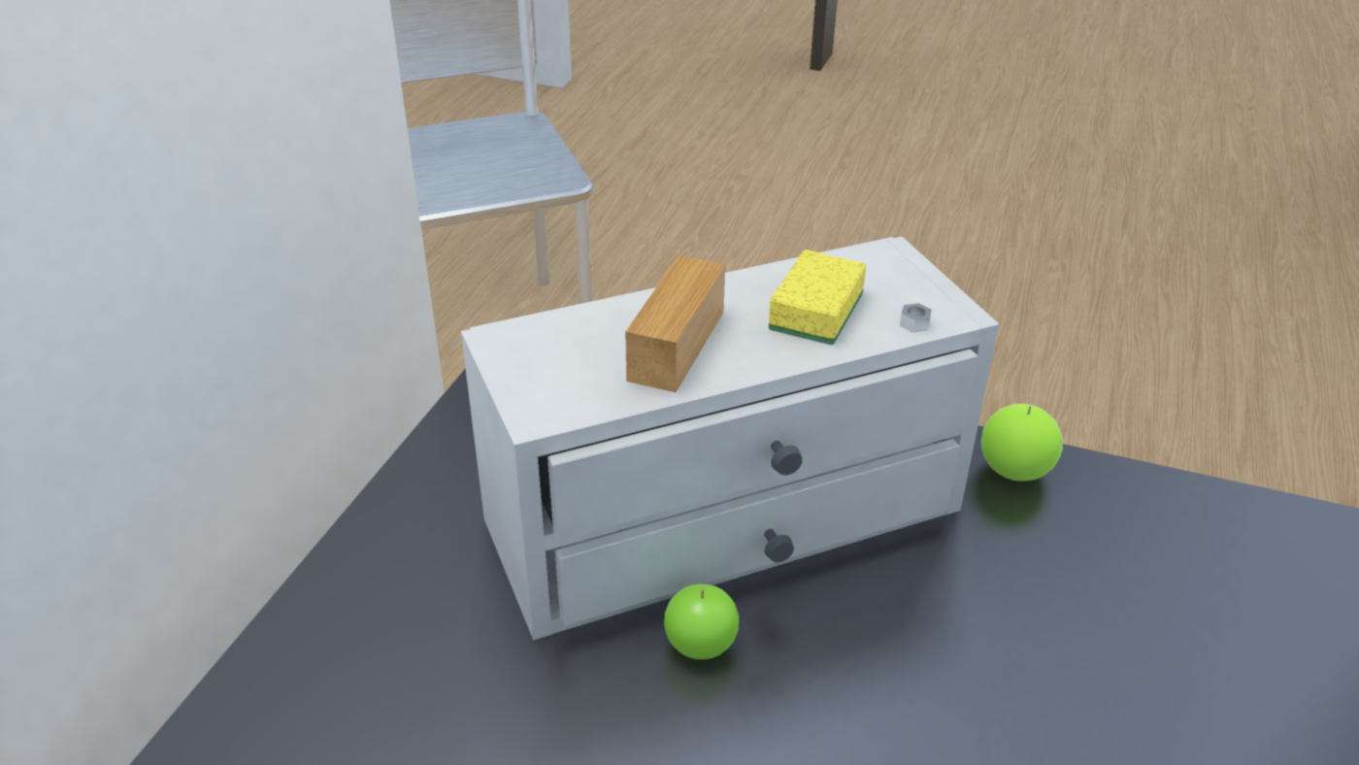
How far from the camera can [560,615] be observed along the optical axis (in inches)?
41.89

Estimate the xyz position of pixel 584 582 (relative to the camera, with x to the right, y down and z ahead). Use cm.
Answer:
(-8.3, 17.5, 103.6)

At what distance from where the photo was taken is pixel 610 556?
103.0 cm

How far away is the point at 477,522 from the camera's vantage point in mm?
1190

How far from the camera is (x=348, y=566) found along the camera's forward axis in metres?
1.141

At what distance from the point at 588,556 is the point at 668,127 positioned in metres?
2.870

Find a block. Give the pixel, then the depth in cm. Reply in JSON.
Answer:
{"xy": [675, 323], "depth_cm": 97.8}

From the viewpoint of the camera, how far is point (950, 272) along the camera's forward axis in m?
3.054

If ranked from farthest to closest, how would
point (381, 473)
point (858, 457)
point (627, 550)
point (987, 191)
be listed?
point (987, 191) > point (381, 473) > point (858, 457) > point (627, 550)

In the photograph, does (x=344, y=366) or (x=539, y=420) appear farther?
(x=344, y=366)

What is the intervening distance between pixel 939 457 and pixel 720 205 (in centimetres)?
227.3

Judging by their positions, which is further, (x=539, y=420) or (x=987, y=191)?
(x=987, y=191)

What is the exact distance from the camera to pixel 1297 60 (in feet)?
13.836

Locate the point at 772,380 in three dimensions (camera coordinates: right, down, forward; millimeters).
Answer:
(79, -2, 1003)

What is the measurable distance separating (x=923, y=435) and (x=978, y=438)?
0.227m

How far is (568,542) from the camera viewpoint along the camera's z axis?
1017 mm

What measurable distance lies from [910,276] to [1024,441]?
216mm

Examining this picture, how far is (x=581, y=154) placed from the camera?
140.53 inches
